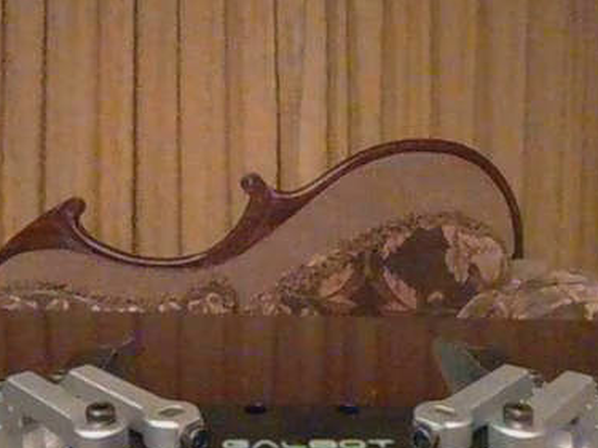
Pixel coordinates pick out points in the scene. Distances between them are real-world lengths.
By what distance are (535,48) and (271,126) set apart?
1.04 metres

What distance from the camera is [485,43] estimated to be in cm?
240.3

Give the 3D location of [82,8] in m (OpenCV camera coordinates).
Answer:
(-0.838, -0.833, 2.331)

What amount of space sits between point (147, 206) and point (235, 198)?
34.7cm

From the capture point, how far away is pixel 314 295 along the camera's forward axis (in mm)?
1632

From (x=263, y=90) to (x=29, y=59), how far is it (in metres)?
0.93

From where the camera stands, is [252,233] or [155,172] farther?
[155,172]

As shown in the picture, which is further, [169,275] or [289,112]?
[289,112]

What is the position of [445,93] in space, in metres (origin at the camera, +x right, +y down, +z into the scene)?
(0.558, -0.502, 2.415)

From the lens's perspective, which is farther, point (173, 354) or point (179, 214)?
point (179, 214)

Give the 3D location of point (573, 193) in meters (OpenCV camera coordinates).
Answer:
(1.047, -0.118, 2.455)

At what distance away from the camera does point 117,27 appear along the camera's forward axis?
7.681 ft

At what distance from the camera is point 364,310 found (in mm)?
1604

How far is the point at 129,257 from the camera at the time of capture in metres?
1.89

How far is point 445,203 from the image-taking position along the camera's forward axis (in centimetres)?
184.9

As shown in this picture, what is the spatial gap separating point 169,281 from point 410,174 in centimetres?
77.6

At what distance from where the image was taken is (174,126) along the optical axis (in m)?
2.38

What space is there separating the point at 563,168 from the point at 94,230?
1823 millimetres

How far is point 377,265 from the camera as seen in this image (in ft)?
5.36

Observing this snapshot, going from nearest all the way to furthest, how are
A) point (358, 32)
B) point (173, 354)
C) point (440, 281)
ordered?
point (173, 354)
point (440, 281)
point (358, 32)

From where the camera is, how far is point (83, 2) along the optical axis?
2.33 metres

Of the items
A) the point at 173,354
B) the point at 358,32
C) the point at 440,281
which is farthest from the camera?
the point at 358,32

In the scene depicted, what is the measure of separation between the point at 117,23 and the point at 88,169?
0.58 metres
